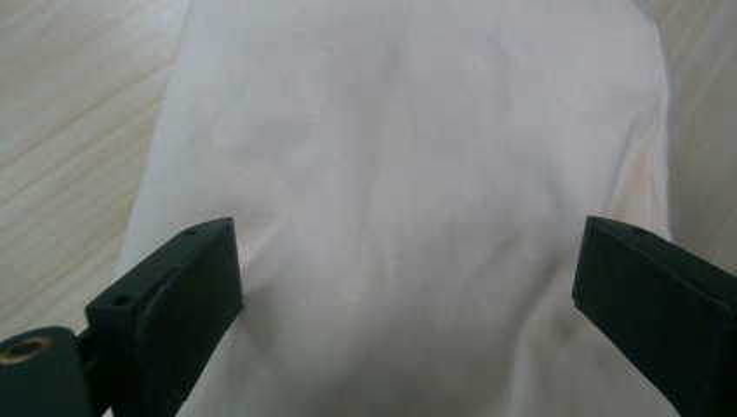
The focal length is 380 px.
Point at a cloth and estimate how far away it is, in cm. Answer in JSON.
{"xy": [409, 174], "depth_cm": 14.8}
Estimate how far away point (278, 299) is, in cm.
13.0
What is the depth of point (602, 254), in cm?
8.5
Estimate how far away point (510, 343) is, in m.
0.127
